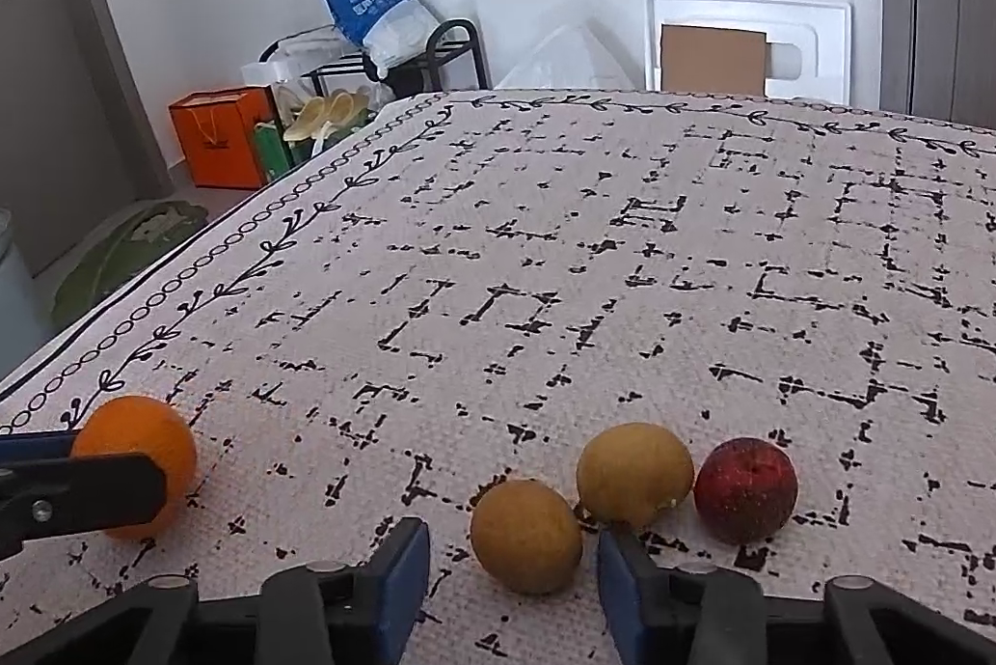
(1) Suppose the small brown round fruit at pixel column 525, row 538 slid a tiny bit left within the picture. Would its on-screen distance from the red fruit at pixel column 744, row 485 grow?
Solution: Yes.
(2) If I'm looking into the lens and want the small brown round fruit at pixel column 525, row 538 moved next to the red fruit at pixel column 744, row 485, do I move it to my right or left?
Solution: Left.
